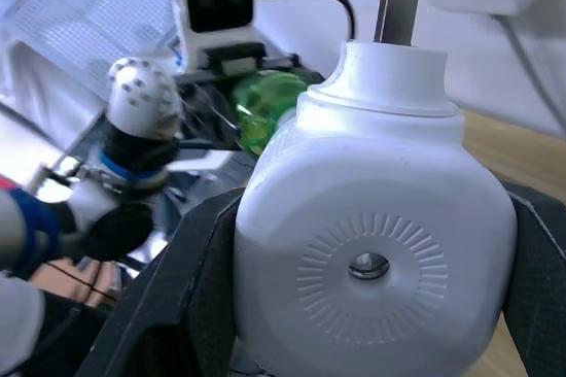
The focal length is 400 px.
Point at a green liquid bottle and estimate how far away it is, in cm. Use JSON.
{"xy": [264, 97], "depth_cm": 21.0}
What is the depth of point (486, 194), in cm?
7.7
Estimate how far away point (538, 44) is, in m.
0.316
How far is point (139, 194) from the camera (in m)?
0.373
